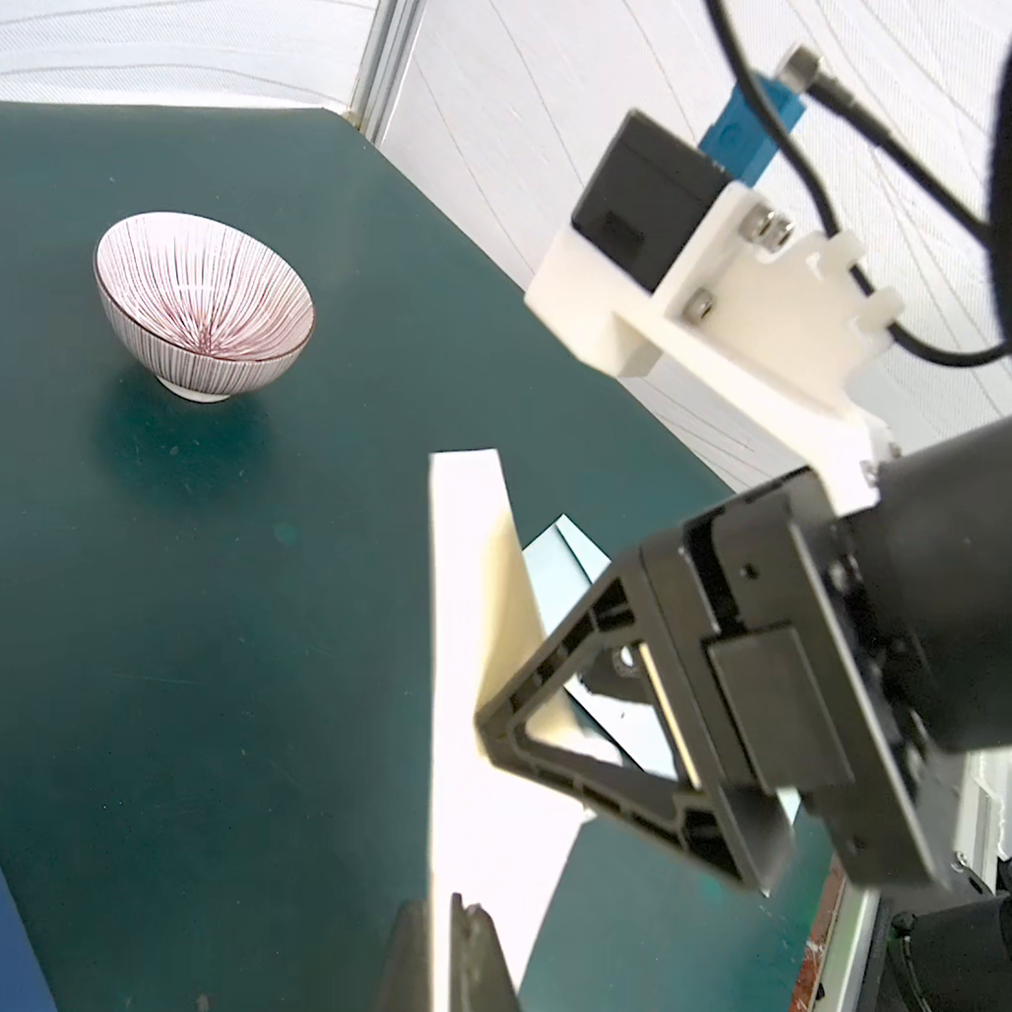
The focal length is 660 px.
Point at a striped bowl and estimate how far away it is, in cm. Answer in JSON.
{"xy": [206, 301], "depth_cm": 39.5}
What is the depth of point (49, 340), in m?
0.36
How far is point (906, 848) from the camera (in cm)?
10.3
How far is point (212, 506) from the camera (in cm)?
34.4
